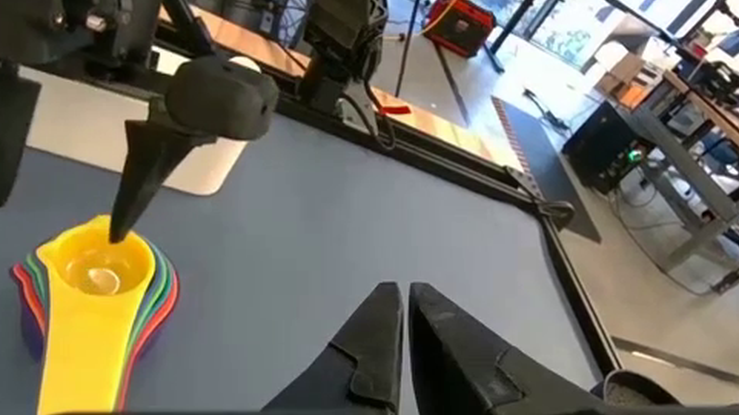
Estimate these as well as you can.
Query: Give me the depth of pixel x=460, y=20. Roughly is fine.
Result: The depth is 417 cm.
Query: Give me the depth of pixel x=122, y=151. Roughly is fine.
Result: The depth is 40 cm.
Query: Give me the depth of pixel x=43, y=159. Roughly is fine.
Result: The depth is 39 cm.
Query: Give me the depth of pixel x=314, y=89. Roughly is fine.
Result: The depth is 62 cm.
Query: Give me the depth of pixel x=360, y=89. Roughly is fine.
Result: The depth is 68 cm.
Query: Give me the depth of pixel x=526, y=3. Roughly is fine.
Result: The depth is 445 cm.
